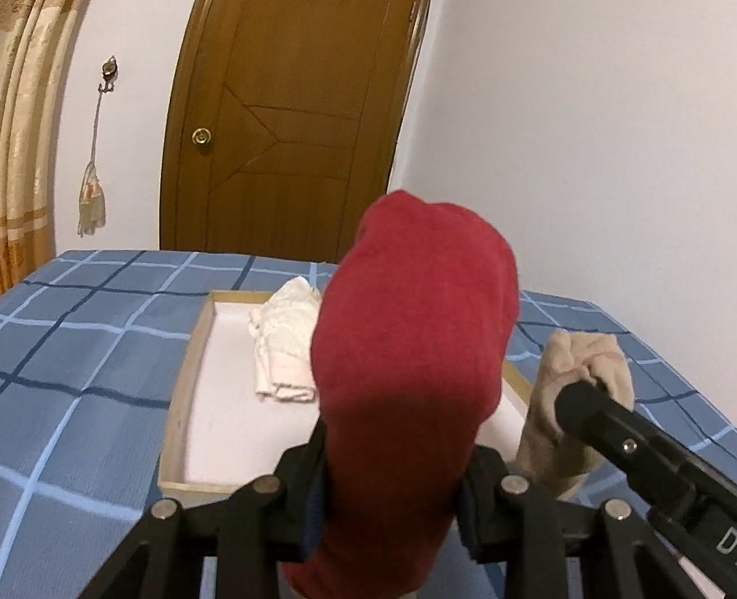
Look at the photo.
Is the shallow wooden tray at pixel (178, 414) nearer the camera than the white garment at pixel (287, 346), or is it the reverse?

the shallow wooden tray

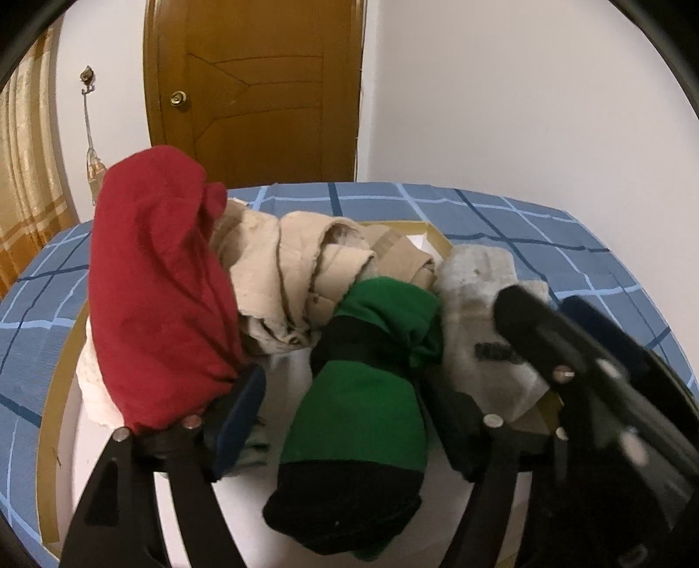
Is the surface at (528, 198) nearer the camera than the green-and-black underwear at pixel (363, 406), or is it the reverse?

the green-and-black underwear at pixel (363, 406)

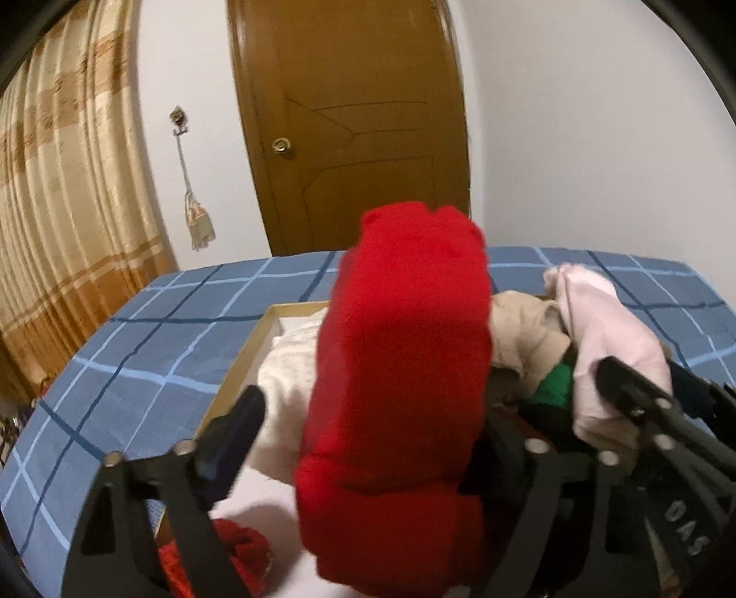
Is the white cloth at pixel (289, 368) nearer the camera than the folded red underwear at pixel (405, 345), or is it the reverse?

the folded red underwear

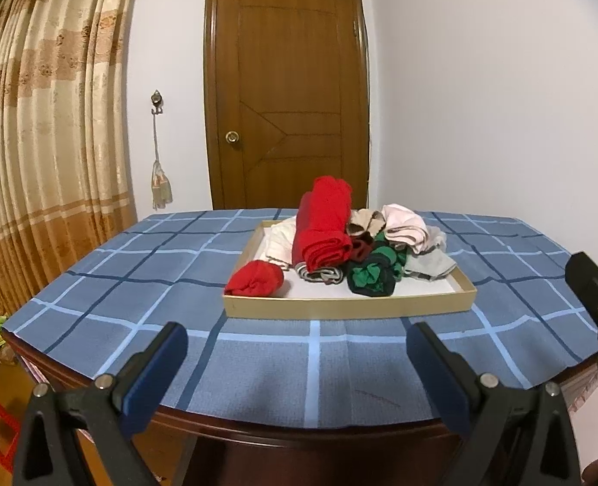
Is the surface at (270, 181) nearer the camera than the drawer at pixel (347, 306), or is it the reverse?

the drawer at pixel (347, 306)

